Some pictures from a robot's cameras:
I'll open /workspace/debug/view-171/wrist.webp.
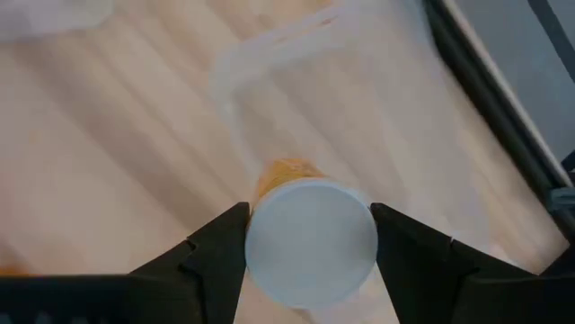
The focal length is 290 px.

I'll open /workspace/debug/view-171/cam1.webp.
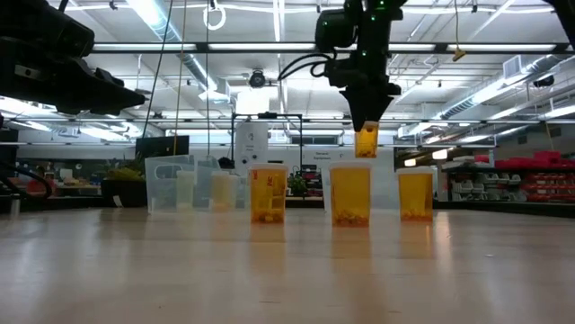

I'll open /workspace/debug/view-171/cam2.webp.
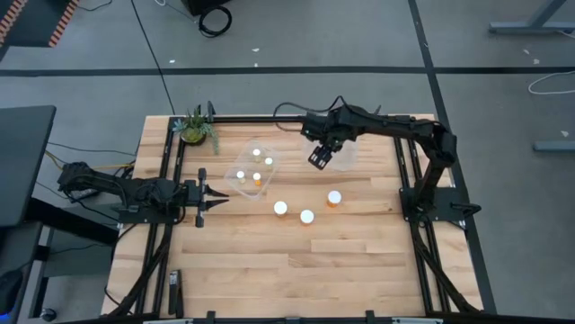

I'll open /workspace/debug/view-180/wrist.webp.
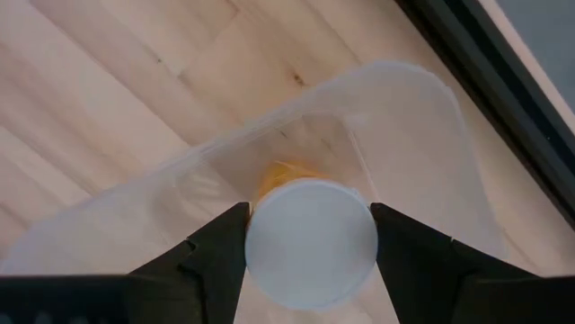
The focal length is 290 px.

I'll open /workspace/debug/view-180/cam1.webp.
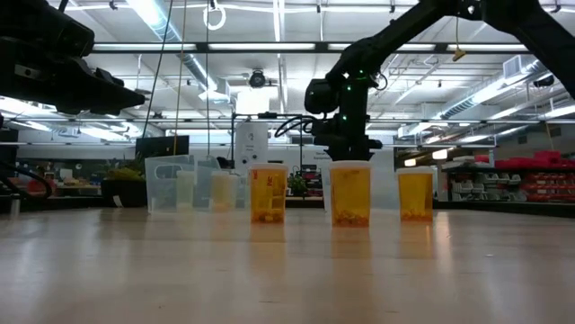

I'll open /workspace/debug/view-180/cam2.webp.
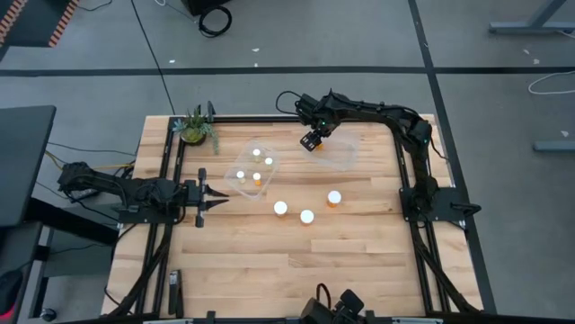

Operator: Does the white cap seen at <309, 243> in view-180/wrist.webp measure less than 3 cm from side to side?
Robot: Nope.
